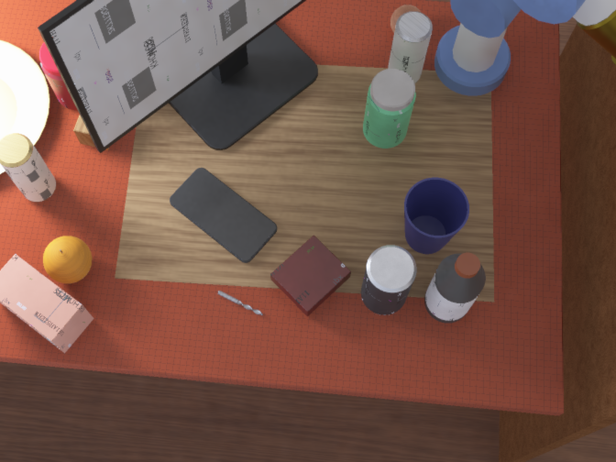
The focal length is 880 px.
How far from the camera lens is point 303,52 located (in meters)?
1.408

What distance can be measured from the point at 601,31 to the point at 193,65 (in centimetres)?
55.4

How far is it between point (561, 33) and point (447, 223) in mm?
1071

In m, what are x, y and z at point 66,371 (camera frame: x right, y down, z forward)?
(-0.515, 0.300, 1.862)

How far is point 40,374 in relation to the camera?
1.859m

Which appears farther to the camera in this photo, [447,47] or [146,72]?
[447,47]

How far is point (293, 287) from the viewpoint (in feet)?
4.108

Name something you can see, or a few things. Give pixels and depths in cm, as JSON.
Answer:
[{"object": "can", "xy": [25, 167], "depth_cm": 121.4}, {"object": "cup", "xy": [434, 214], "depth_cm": 130.9}]

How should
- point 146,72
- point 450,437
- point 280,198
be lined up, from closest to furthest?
point 146,72 → point 280,198 → point 450,437

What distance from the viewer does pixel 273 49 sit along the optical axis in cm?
140.9

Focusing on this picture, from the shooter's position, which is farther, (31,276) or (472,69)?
(472,69)

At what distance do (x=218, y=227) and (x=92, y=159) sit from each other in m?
0.232

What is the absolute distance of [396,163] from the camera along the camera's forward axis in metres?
1.352

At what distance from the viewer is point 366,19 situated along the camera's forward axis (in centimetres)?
144.2

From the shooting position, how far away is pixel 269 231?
130.2cm

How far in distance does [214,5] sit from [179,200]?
0.981 feet

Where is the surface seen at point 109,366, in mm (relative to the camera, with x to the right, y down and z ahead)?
(-281, 192, 1238)

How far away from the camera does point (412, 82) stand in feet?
4.099
